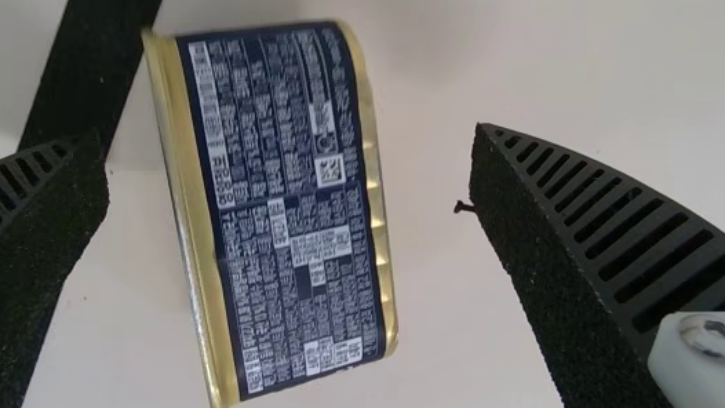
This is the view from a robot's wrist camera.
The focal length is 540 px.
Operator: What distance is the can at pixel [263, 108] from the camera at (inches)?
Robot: 4.7 in
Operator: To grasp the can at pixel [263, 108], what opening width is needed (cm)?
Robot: 4.8 cm
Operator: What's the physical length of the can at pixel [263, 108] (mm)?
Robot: 84 mm
